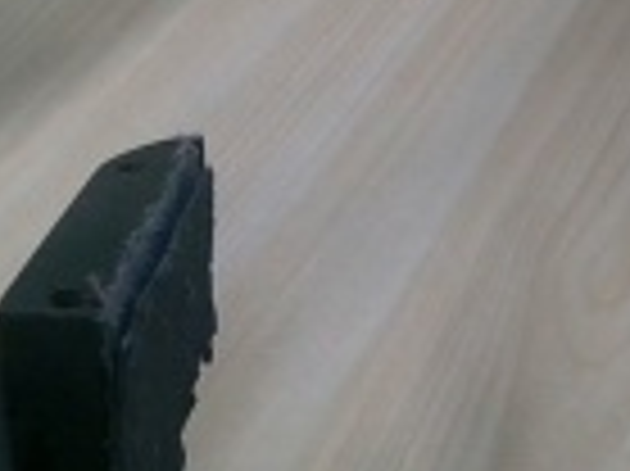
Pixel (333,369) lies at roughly 0.183 m from the camera.
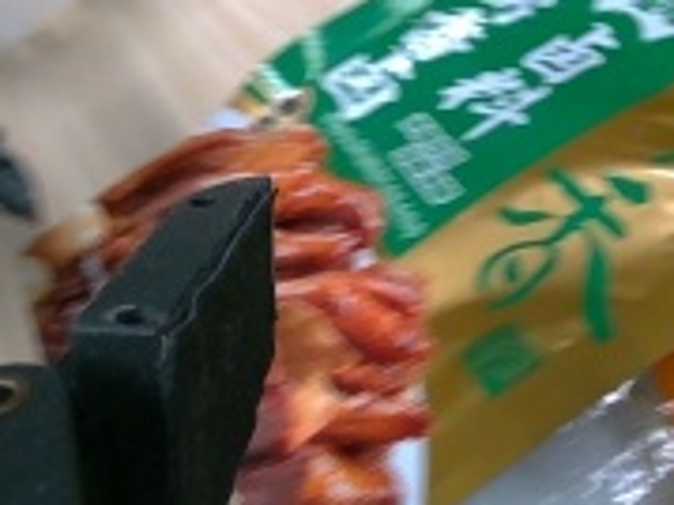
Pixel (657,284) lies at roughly 0.163 m from the camera.
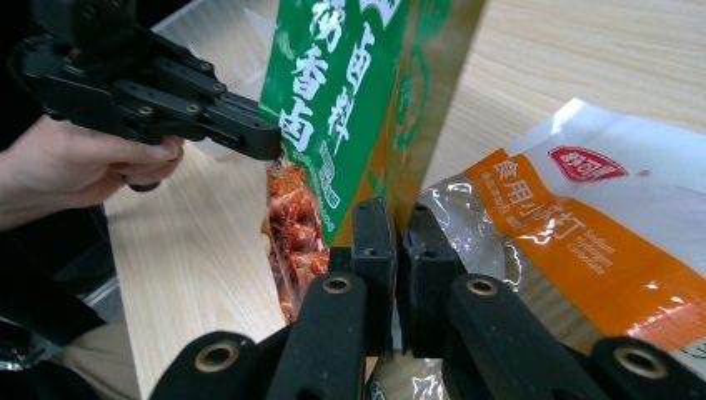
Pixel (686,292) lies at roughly 0.118 m from the camera.
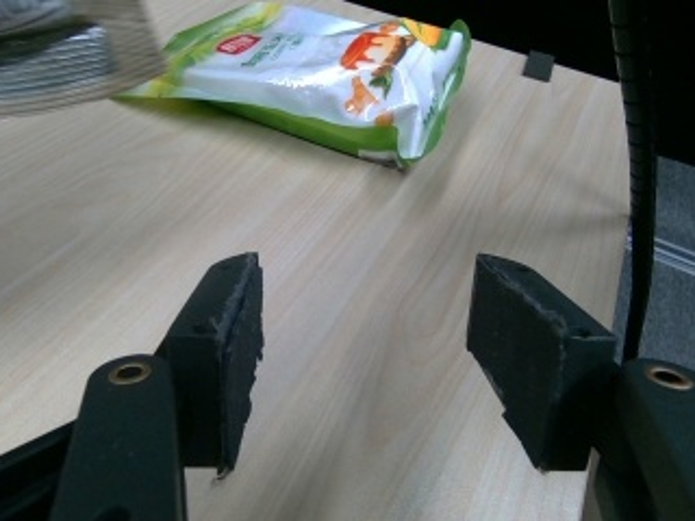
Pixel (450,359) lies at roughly 0.192 m from the camera.
